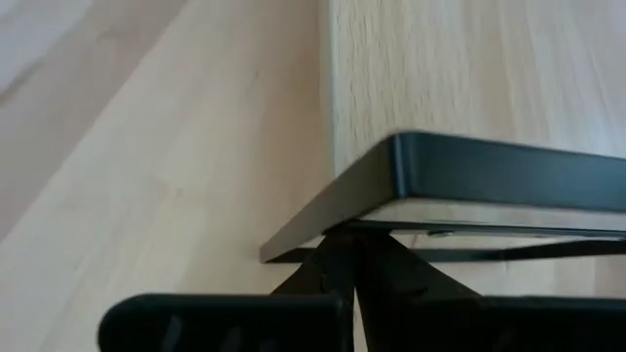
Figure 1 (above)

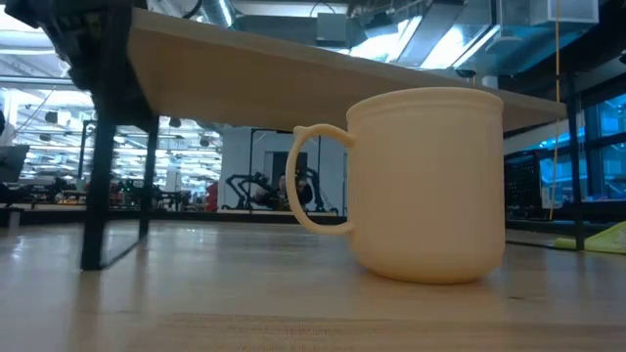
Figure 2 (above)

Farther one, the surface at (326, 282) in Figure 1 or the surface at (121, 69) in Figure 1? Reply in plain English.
I'd go with the surface at (121, 69) in Figure 1.
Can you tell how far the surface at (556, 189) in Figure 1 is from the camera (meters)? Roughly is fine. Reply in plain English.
0.06 m, roughly.
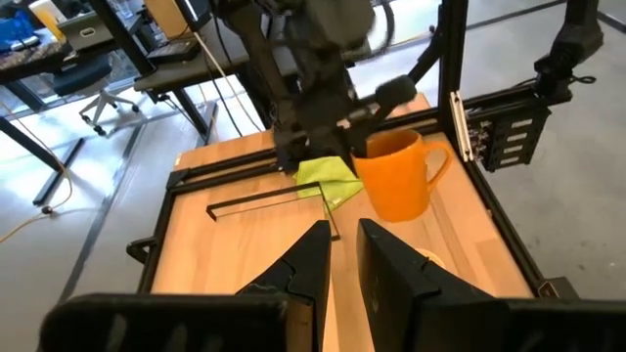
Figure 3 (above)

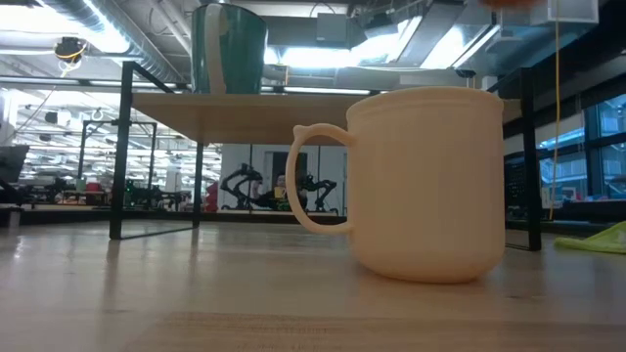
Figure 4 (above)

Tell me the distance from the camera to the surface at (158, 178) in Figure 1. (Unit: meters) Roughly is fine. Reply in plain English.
0.20 m, roughly.
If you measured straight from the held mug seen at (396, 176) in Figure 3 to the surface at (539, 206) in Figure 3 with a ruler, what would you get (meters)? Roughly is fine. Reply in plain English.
Estimated: 1.46 m.
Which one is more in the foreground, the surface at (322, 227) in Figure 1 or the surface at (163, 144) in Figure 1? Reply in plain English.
The surface at (322, 227) in Figure 1 sits closer.
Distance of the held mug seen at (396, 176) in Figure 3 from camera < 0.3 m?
no
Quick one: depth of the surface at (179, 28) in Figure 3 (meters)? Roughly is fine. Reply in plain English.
It's roughly 1.20 m from the lens.
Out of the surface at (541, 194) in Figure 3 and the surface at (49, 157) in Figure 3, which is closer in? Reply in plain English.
The closer one is the surface at (541, 194) in Figure 3.
